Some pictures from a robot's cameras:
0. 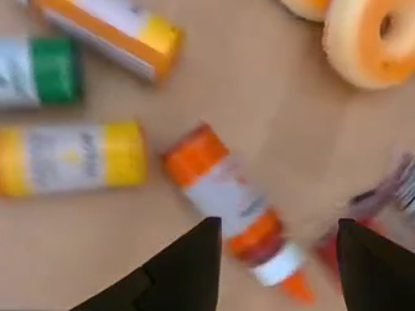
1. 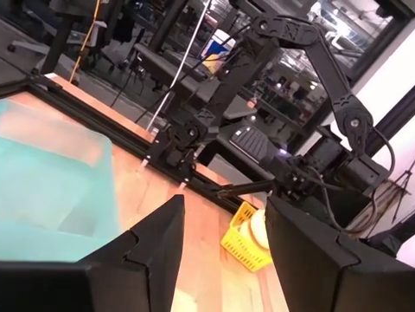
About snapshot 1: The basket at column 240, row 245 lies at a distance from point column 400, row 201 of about three thousand seven hundred twenty-two millimetres.
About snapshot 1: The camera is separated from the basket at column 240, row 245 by five hundred seventy millimetres.
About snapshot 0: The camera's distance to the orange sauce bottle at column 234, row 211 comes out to two hundred sixteen millimetres.
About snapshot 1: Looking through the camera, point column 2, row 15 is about two thousand nine hundred sixty-eight millimetres away.
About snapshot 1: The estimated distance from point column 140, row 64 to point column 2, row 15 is two thousand nine hundred eighty-eight millimetres.
